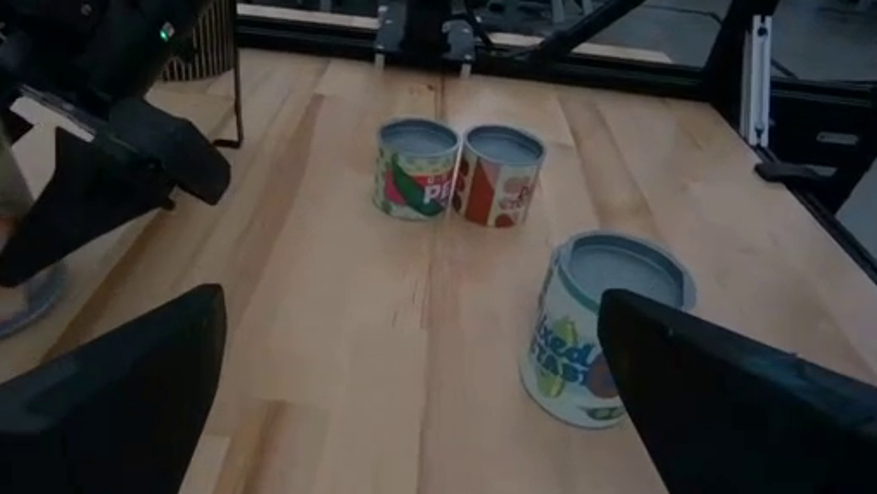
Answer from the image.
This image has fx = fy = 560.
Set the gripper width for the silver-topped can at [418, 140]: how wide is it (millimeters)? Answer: 57 millimeters.
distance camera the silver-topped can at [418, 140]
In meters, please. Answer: 0.440 meters.
